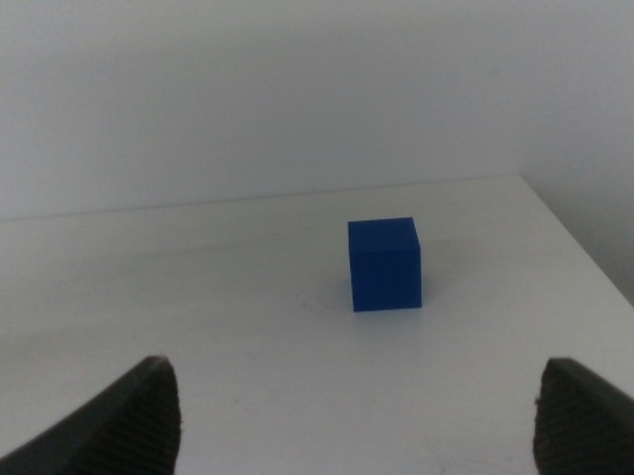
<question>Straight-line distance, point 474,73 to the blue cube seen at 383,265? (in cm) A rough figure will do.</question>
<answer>around 29cm</answer>
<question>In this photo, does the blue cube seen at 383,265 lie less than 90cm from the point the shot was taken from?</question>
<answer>yes</answer>
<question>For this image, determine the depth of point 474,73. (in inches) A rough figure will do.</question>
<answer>around 24in</answer>
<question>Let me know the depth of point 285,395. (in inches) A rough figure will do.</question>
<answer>around 15in</answer>
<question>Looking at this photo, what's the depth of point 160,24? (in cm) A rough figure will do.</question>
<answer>around 59cm</answer>
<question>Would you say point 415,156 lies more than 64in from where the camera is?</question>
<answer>no</answer>
